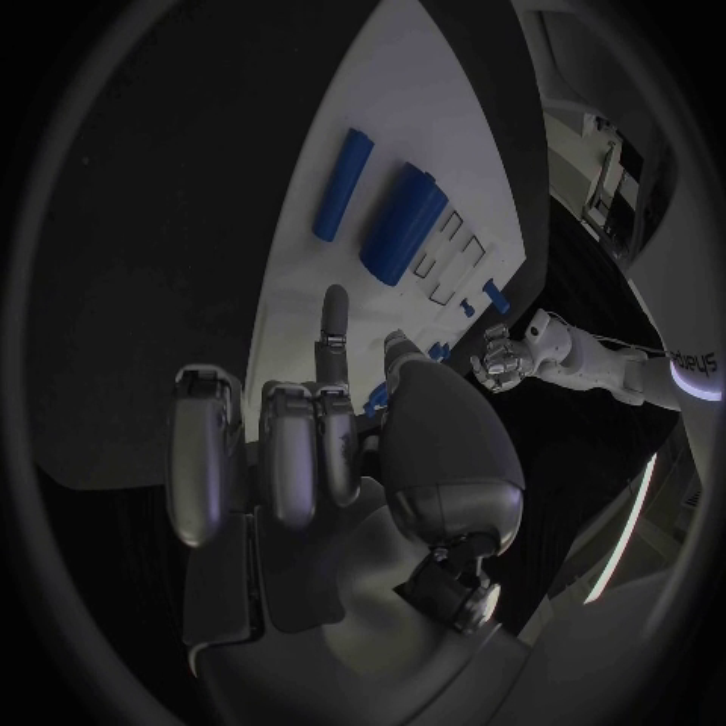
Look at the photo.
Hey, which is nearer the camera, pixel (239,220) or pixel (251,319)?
Pixel (239,220).
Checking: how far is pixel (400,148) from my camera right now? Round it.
4in.
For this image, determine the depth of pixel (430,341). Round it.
12in.
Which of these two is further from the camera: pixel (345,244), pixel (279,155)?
Pixel (345,244).
